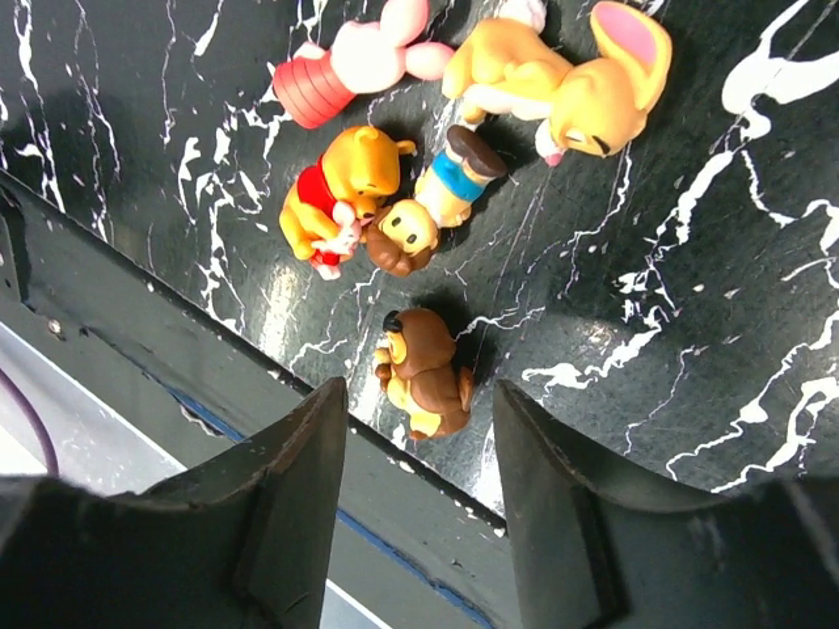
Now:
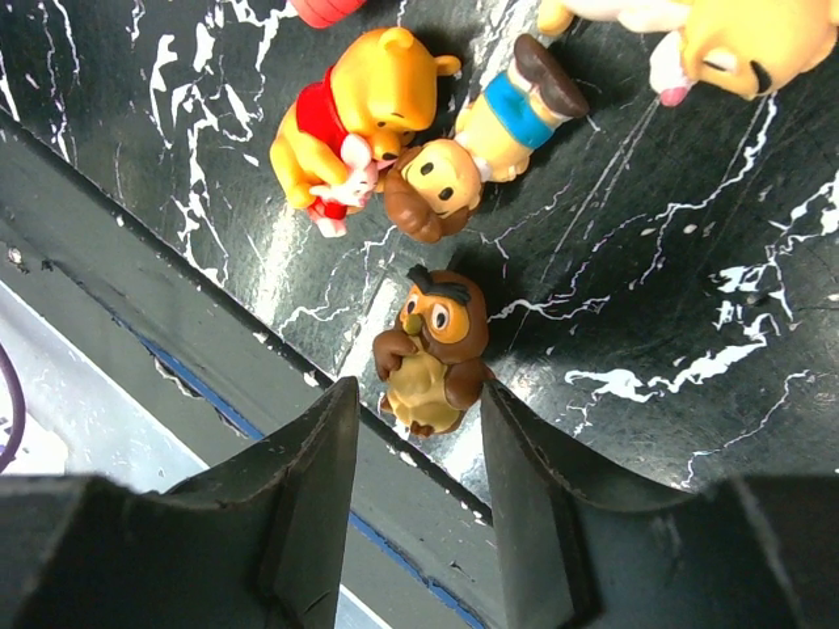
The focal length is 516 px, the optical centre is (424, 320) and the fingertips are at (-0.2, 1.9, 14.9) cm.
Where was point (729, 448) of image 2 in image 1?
[653, 417]
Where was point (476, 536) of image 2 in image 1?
[470, 531]
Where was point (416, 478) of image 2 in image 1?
[414, 484]
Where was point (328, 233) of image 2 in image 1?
[326, 276]
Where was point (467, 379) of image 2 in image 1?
[444, 385]
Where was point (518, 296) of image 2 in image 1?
[478, 314]
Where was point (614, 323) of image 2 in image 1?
[552, 326]
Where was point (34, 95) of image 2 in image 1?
[80, 190]
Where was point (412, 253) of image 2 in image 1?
[393, 289]
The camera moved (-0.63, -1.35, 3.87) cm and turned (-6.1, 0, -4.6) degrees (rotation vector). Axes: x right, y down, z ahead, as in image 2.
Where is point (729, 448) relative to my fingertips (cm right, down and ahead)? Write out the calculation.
Match in image 1: (653, 417)
Lens distortion: small
With the camera's turn undone = (653, 417) rotated by (6.1, 0, 4.6) degrees = (643, 379)
Shift in x = 643 − 729 = -86 px
Pixels from centre = 643 − 424 = 219 px
Depth = (focal length × move right − pixels from centre × move ahead) / shift = (516 × (-0.63) − 219 × 3.87) / (-86) = (-325.08 − 847.53) / (-86) = -1172.61 / (-86) = 13.6 cm
Right of the camera ≈ 8.2 cm
Down from the camera ≈ 3.4 cm
From the fingertips = (right, down, depth) − fingertips = (8.2, 3.4, 13.6) − (-0.2, 1.9, 14.9) = (8.4, 1.5, -1.3) cm
Is that point where the fingertips would close? no
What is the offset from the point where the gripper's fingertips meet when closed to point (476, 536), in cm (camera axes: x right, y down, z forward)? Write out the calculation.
Match in image 1: (470, 531)
Lens distortion: small
With the camera's turn undone = (470, 531) rotated by (6.1, 0, 4.6) degrees = (454, 472)
Shift in y = 472 − 536 = -64 px
Pixels from centre = 472 − 320 = 152 px
Depth = (focal length × move down − pixels from centre × move ahead) / shift = (516 × (-1.35) − 152 × 3.87) / (-64) = (-696.6 − 588.24) / (-64) = -1284.84 / (-64) = 20.1 cm
Right of the camera = (x − centre x) × depth / focal length = (476 − 424) × 20.1 / 516 = 2.0 cm
Down from the camera = (y − centre y) × depth / focal length = (536 − 320) × 20.1 / 516 = 8.4 cm
From the fingertips = (right, down, depth) − fingertips = (2.0, 8.4, 20.1) − (-0.2, 1.9, 14.9) = (2.2, 6.5, 5.2) cm
Is that point where the fingertips would close? no
